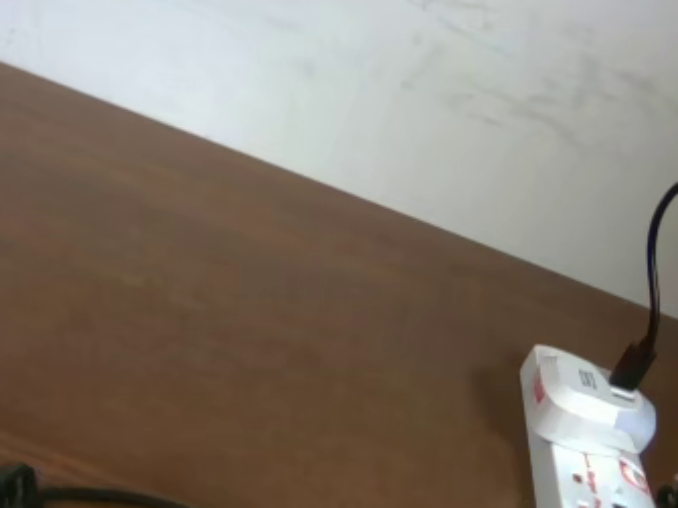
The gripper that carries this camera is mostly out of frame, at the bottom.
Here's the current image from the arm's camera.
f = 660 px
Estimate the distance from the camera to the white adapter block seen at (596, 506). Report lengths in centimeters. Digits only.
33.5
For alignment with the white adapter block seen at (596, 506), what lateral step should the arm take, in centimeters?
right by 11.8
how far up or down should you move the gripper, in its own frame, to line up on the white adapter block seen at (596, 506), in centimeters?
down by 18.2
